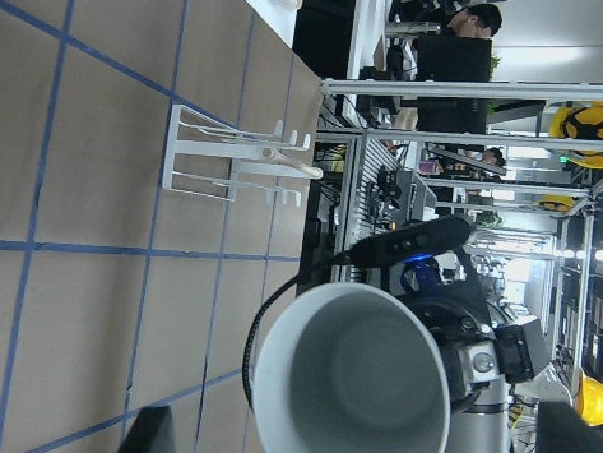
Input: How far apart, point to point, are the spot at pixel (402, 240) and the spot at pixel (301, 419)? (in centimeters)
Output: 14.4 cm
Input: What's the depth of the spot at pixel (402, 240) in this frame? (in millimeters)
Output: 416 mm
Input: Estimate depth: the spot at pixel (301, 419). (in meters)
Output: 0.338 m
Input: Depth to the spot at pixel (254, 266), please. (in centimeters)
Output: 126.0 cm
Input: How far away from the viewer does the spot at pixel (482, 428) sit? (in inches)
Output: 18.3 in
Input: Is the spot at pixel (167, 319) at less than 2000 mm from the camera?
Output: yes
